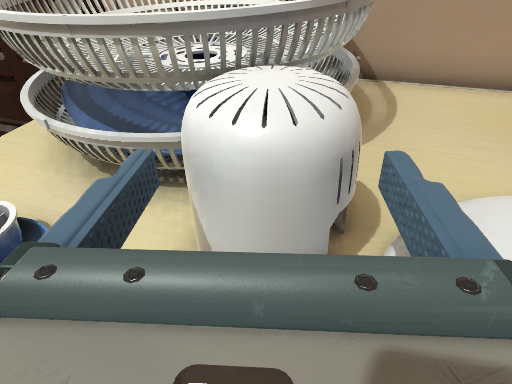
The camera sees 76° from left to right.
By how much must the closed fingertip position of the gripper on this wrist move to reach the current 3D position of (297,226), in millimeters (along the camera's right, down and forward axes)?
(16, 29, 3)

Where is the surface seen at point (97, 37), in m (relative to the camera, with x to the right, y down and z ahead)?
(-0.093, -0.091, 0.193)

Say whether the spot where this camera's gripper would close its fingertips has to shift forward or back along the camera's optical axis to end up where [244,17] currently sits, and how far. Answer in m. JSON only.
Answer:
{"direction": "forward", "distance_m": 0.029}

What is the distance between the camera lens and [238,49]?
0.677ft

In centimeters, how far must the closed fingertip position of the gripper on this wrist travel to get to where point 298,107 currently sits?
3.3

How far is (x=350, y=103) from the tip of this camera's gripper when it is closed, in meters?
0.053

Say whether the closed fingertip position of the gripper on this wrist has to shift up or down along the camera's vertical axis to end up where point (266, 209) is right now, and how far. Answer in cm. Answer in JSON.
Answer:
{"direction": "down", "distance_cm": 2.0}

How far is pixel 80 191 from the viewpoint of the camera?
0.297 m

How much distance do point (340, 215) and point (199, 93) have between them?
0.132 meters

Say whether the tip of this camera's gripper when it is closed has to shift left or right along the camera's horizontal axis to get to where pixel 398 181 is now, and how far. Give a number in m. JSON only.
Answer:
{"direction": "right", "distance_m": 0.053}

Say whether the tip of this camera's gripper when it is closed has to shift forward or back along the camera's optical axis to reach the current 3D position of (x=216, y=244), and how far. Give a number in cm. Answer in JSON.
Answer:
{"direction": "forward", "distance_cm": 2.4}

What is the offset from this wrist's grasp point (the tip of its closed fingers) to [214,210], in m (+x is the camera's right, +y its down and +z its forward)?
(-0.027, 0.021, 0.008)

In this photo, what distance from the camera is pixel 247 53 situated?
362mm

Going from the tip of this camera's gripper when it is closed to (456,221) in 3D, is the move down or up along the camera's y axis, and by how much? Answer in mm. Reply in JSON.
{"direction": "down", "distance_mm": 21}

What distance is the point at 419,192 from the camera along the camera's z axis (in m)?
0.123

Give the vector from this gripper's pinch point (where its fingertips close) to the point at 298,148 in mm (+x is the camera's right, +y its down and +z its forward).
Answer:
(14, -7, -19)

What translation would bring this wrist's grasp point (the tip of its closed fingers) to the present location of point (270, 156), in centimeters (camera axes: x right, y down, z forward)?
(0.1, -0.4, -1.9)

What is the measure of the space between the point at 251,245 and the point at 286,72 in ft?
0.311

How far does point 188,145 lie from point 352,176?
0.086m

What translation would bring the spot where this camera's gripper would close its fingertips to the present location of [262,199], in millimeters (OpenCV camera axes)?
(-2, 15, -9)
